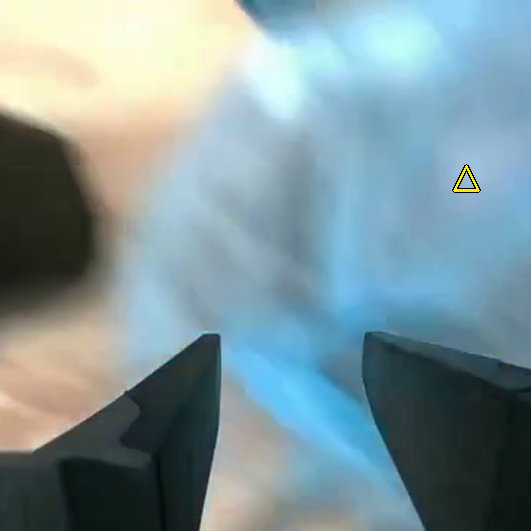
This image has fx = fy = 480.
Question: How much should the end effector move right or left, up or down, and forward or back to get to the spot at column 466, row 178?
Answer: Go 4.0in right, 0.6in up and 5.9in forward.

